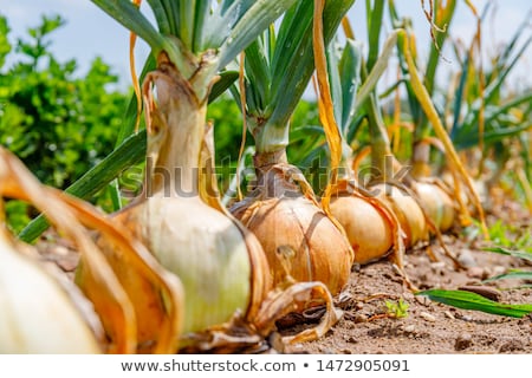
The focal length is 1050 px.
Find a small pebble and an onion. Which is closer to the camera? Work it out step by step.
Small pebble: pixel (482, 292), depth ~ 74.0 cm
Onion: pixel (192, 210), depth ~ 52.9 cm
Depths: 52.9 < 74.0
Answer: onion
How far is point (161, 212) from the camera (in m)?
0.524
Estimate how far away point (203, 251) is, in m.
0.512
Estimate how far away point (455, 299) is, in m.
0.645
